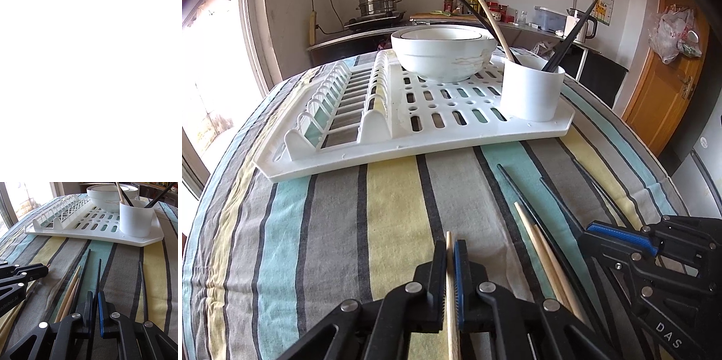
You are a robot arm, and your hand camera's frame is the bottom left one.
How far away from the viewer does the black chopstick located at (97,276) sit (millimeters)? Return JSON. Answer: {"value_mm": 151}
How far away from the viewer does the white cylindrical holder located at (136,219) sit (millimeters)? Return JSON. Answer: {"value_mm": 152}
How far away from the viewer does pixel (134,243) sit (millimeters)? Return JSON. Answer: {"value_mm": 163}
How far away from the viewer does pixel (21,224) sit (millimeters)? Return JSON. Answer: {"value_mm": 351}
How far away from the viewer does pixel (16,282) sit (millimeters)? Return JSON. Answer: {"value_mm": 105}
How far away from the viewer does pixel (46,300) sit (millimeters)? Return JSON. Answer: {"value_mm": 141}
